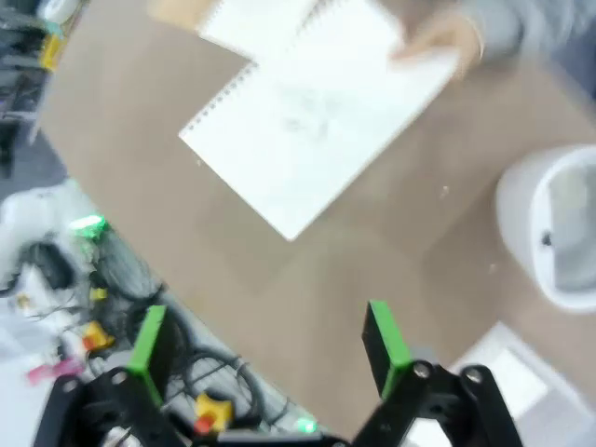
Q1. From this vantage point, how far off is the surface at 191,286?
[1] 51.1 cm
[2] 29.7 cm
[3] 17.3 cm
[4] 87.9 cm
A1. [1] 51.1 cm

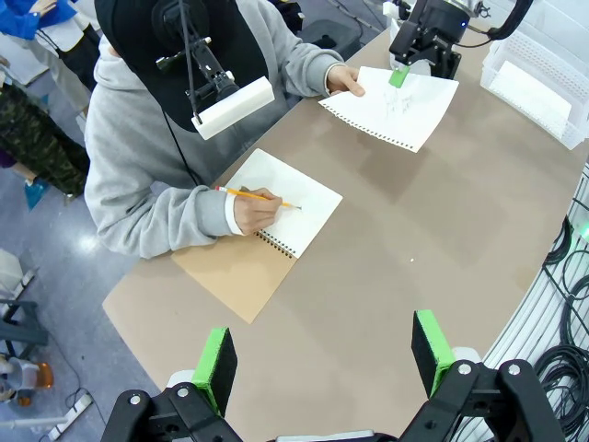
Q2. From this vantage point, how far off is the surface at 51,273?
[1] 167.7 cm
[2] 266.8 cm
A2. [1] 167.7 cm

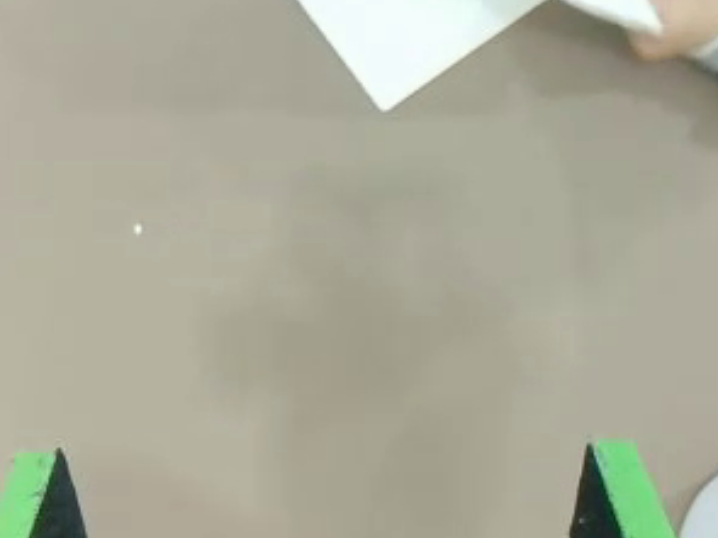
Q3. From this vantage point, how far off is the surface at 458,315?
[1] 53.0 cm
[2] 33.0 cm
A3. [1] 53.0 cm

